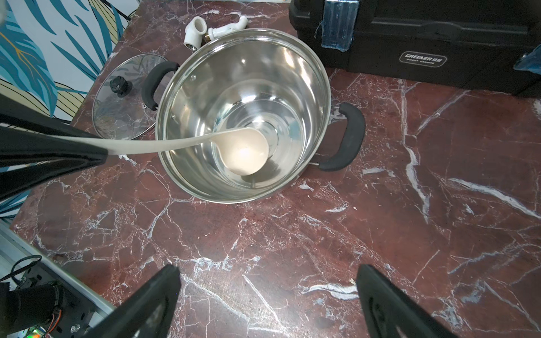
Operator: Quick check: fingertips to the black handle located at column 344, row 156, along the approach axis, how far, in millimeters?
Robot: 134 millimeters
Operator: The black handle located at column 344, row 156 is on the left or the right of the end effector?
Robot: right
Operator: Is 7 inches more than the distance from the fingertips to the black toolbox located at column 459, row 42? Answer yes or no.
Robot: no
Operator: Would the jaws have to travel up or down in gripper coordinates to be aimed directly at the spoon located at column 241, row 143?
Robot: down
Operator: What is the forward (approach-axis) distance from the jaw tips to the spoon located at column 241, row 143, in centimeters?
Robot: 23.2 centimeters
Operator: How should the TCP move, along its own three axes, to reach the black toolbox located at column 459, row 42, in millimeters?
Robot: 253 millimeters to the right, 111 millimeters up and 230 millimeters forward
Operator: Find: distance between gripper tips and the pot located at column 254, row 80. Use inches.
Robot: 13.0 inches
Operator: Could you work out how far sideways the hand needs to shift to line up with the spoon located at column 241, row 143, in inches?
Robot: 1.7 inches to the left
